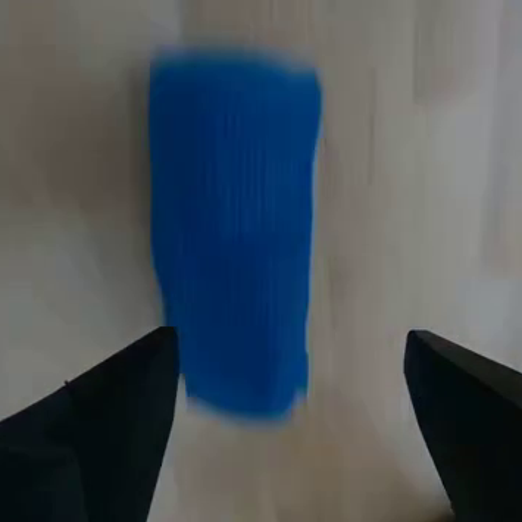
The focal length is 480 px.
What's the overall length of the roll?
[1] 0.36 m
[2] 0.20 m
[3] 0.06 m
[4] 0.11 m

4

